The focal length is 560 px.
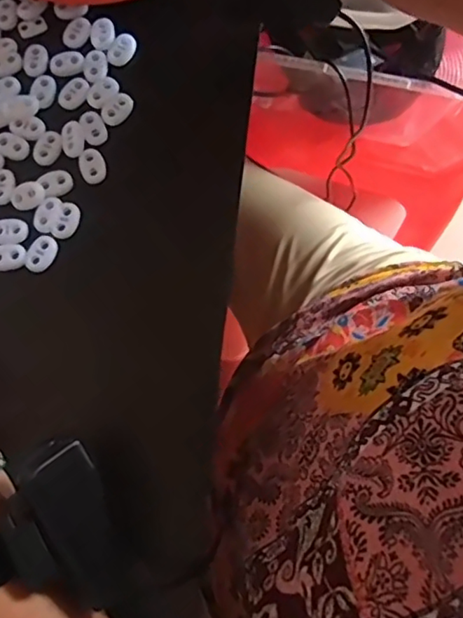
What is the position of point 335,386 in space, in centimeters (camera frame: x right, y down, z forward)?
(5.5, 4.1, 29.9)

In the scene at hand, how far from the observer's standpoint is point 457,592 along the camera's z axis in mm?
188

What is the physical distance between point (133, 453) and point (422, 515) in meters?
0.21

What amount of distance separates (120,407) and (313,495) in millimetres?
152

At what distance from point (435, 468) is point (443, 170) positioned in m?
0.52

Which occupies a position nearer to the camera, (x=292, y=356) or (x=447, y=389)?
(x=447, y=389)

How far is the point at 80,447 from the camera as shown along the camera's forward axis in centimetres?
24.4

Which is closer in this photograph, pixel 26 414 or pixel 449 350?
pixel 449 350

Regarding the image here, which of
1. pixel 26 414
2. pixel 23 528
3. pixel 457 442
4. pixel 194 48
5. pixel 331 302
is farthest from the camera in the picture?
pixel 331 302

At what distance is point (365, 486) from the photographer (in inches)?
9.22

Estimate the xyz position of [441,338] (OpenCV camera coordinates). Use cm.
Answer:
(8.7, 1.2, 23.4)

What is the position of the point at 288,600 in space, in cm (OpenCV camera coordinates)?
(2.5, 13.0, 26.0)

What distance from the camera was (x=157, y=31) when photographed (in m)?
0.36

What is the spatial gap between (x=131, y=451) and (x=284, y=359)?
0.12 meters

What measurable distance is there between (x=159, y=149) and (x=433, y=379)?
26.1cm

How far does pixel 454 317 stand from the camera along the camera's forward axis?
23.9 cm

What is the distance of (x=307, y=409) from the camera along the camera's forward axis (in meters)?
0.33

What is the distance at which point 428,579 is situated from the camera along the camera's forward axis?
0.652 feet

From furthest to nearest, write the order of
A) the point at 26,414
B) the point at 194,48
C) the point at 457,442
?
the point at 194,48 > the point at 26,414 > the point at 457,442

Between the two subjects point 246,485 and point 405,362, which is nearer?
point 405,362

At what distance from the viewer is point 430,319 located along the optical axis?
0.820 ft

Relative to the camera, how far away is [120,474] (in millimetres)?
356

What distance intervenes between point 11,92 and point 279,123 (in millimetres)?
392
